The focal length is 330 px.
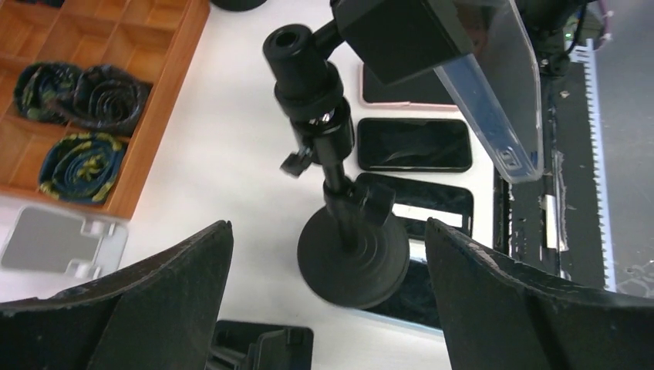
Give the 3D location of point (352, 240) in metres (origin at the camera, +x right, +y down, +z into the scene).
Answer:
(0.019, 0.050, 0.312)

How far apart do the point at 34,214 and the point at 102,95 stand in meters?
0.177

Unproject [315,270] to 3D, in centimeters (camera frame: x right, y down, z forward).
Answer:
(-1.6, 8.0, 31.6)

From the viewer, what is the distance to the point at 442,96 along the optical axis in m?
0.465

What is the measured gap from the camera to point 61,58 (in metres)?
0.467

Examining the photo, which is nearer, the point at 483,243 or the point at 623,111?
the point at 483,243

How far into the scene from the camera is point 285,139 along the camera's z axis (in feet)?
1.481

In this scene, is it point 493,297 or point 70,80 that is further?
point 70,80

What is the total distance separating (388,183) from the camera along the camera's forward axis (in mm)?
424

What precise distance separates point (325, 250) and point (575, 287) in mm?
259

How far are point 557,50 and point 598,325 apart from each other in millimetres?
574

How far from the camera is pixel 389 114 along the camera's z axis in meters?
0.463

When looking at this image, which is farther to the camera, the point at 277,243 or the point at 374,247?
the point at 277,243

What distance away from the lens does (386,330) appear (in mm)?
379

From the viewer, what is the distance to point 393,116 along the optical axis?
462 millimetres

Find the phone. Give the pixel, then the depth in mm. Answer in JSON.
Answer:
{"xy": [420, 86], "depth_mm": 470}

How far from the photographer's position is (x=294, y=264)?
0.401 meters

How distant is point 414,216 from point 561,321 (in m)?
0.356
